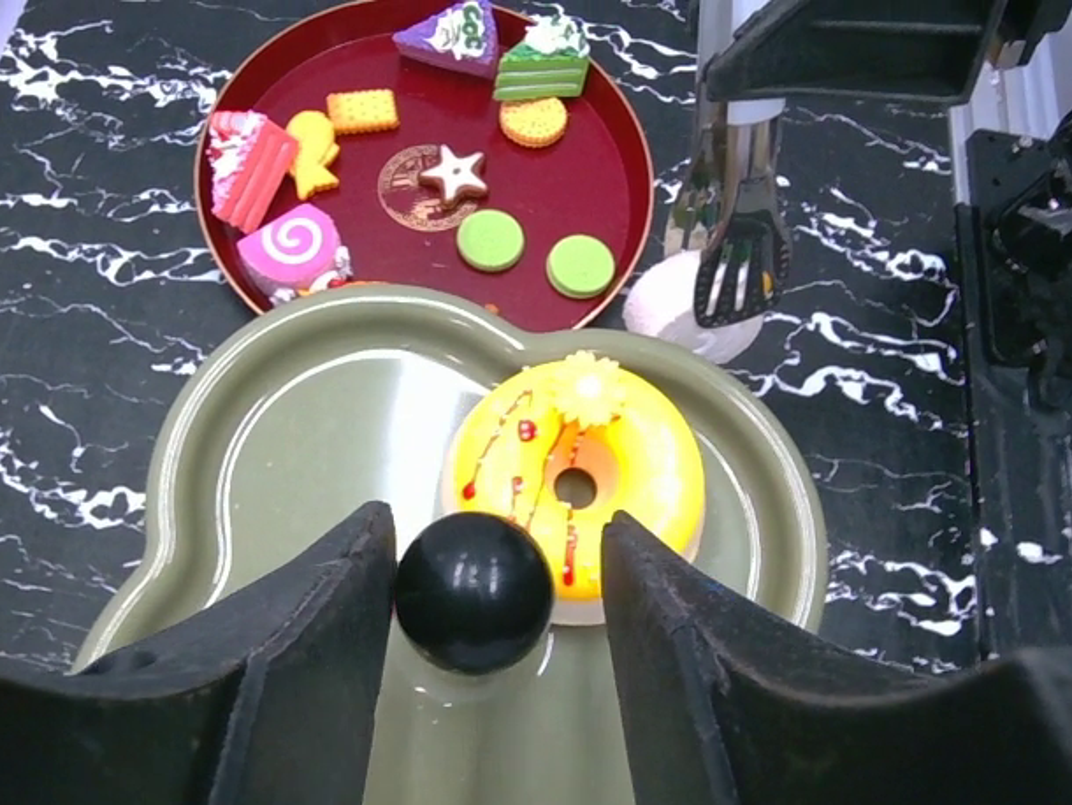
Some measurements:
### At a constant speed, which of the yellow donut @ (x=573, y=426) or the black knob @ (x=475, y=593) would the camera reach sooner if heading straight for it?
The black knob.

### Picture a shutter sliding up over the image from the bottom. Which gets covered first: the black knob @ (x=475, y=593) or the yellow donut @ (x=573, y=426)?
The black knob.

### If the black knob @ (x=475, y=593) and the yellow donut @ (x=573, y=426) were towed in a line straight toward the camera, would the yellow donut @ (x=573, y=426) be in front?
No.

